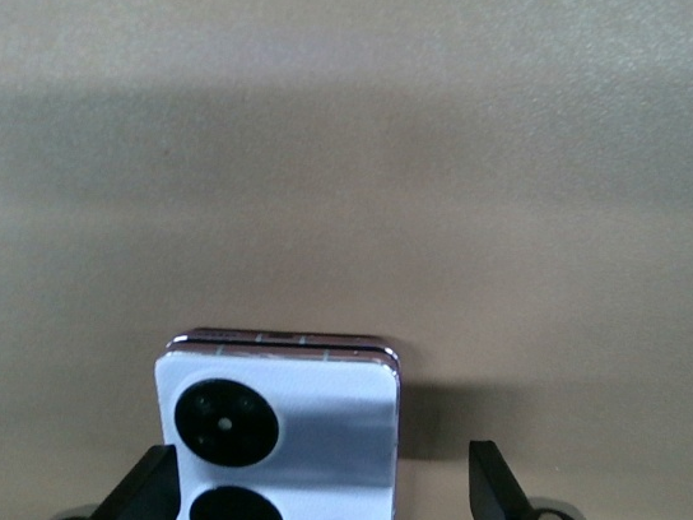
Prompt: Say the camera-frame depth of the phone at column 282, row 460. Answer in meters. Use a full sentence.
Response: The range from the camera to the phone at column 282, row 460 is 0.147 meters.

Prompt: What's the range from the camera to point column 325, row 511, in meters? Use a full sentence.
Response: The distance between the lens and point column 325, row 511 is 0.152 meters.

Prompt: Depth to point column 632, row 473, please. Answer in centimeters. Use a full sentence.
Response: From where the picture was taken, point column 632, row 473 is about 15.7 centimeters away.

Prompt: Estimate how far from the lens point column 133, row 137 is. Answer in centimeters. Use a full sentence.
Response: Seen from the camera, point column 133, row 137 lies at a depth of 13.8 centimeters.

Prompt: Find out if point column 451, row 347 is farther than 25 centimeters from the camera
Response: No

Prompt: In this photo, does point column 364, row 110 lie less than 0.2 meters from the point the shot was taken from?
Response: Yes

